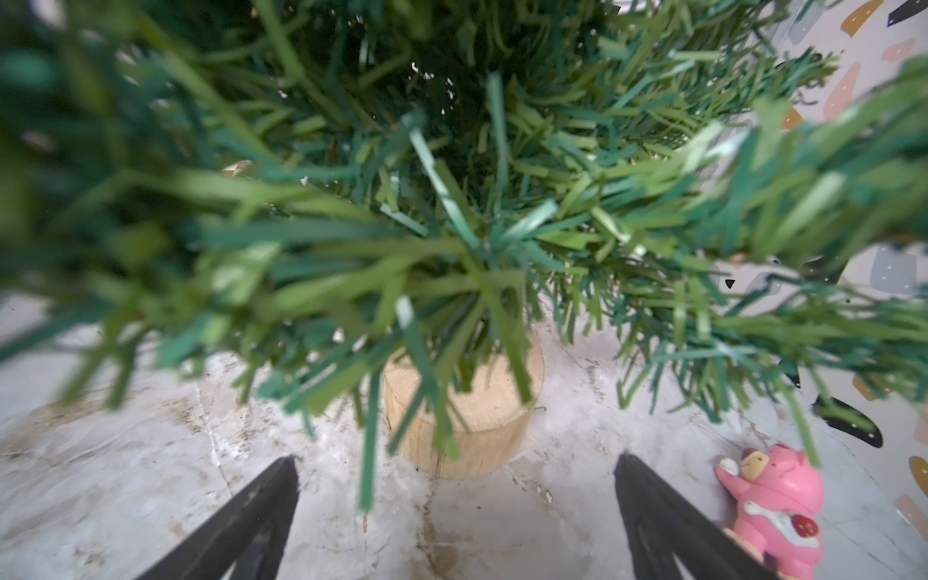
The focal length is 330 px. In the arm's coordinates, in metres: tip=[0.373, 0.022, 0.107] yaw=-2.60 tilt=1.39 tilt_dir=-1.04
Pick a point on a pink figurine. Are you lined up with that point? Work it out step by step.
Pink figurine: at (773, 501)
Going straight down, the gripper lands at: (441, 575)
Gap right in the image ~ 0.171 m
Gap up in the image ~ 0.029 m
Image right, in the arm's axes = (cos(yaw), sin(yaw)) = (cos(-2.60), sin(-2.60)) = (-0.857, -0.516)
Image up, in the arm's axes = (-sin(yaw), cos(yaw)) = (0.516, -0.857)
Move = gap right * image right + gap up * image up = 0.171 * (-0.857, -0.516) + 0.029 * (0.516, -0.857) = (-0.132, -0.113) m
Target = tip + move = (0.373, 0.022) + (-0.132, -0.113) = (0.241, -0.091) m
Length of the move = sqrt((-0.132)**2 + (-0.113)**2) = 0.174 m
Lined up (within 0.02 m)? 0.174 >= 0.02, so no
